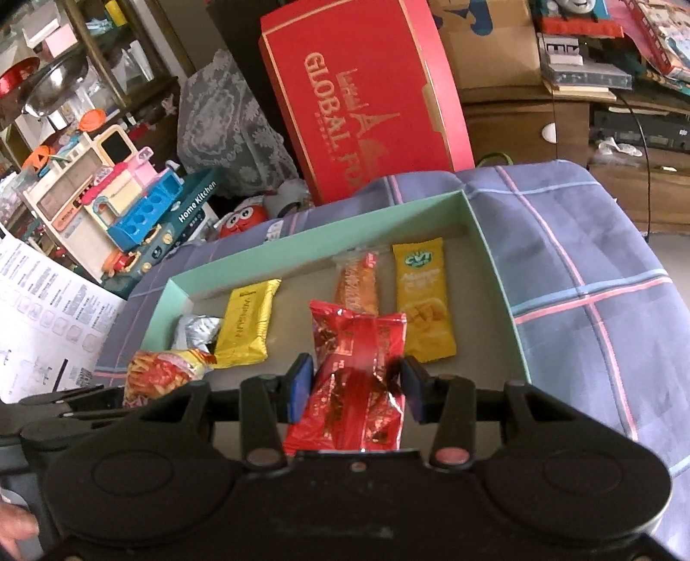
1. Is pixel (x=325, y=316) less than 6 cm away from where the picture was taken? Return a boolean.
false
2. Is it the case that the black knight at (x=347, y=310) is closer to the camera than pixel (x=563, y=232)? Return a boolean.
I can't spot any black knight.
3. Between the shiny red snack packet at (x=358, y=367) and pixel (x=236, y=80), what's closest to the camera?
the shiny red snack packet at (x=358, y=367)
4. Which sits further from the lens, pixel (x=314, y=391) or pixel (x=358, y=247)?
pixel (x=358, y=247)
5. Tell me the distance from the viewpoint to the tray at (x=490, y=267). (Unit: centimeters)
22.7 cm
